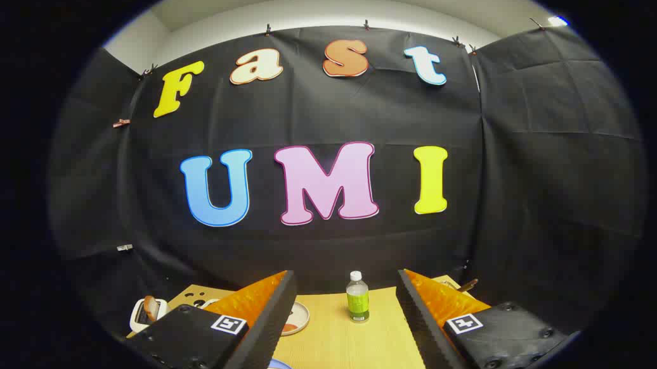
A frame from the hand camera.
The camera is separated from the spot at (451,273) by 74.7 centimetres.
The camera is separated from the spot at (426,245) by 73.7 centimetres.
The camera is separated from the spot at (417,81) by 73.3 centimetres.
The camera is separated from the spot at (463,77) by 73.6 centimetres.
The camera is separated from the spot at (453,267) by 74.6 centimetres.
